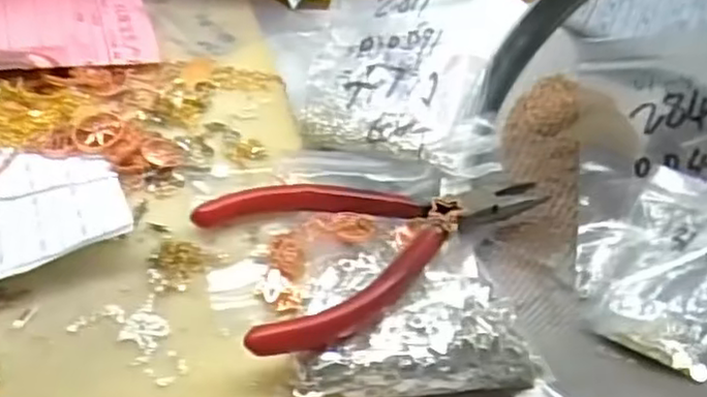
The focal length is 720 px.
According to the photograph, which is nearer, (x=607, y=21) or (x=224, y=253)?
(x=224, y=253)

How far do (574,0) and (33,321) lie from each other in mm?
219

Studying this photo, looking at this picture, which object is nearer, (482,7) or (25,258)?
(25,258)

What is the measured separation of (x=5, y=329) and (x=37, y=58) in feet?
0.427

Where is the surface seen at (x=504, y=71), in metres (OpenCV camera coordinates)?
(0.059, -0.049, 0.279)

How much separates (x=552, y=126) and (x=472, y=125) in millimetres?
46

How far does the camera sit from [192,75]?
319 mm

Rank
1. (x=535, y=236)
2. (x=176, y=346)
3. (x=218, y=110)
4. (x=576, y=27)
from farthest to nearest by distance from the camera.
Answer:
(x=576, y=27)
(x=218, y=110)
(x=535, y=236)
(x=176, y=346)

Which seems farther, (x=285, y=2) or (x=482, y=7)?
(x=285, y=2)

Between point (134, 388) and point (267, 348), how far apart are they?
41 mm

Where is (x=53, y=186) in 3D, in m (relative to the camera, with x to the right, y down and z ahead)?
(-0.111, -0.004, 0.267)

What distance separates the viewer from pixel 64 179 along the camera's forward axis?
0.885ft

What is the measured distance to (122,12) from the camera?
0.335m

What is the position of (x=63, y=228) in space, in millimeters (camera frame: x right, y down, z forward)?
(-99, 10, 245)

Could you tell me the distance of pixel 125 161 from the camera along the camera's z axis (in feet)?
0.901

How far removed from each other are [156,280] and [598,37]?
0.240 metres

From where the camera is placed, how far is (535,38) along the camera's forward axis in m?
0.275

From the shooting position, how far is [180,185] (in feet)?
0.897

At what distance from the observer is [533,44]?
0.903 feet

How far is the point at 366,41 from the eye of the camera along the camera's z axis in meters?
0.301

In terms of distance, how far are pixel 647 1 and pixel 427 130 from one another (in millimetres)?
164

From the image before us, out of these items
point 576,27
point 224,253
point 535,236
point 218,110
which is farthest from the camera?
point 576,27

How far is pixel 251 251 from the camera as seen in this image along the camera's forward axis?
0.250 meters
